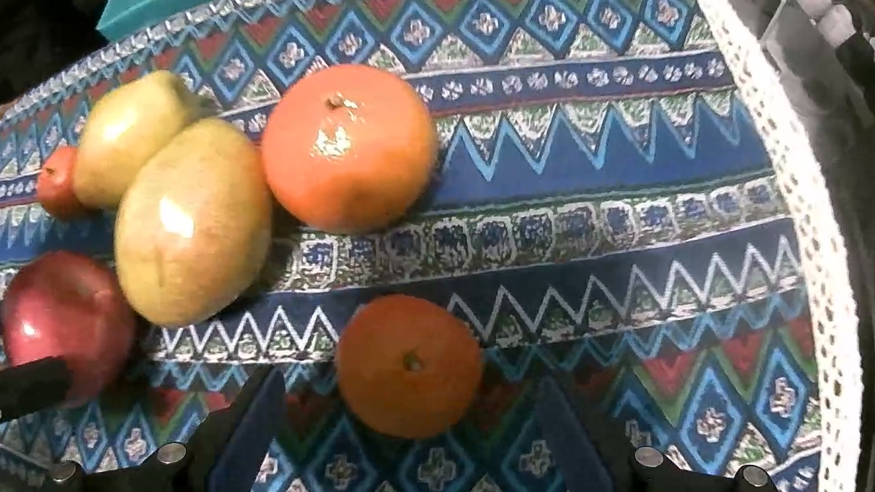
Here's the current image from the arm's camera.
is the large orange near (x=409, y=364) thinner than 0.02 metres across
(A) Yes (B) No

B

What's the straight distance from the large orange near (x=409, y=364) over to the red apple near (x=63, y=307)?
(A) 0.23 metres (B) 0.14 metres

B

